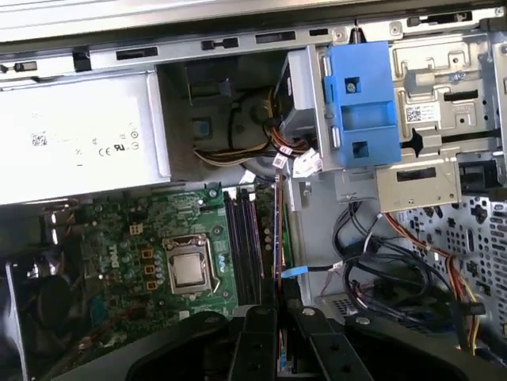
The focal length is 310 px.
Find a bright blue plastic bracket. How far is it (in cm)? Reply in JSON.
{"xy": [360, 104], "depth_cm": 21.0}
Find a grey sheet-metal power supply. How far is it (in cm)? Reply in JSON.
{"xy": [80, 143], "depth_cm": 21.4}
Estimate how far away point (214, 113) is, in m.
0.37
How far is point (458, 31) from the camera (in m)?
0.22
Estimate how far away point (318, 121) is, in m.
0.21
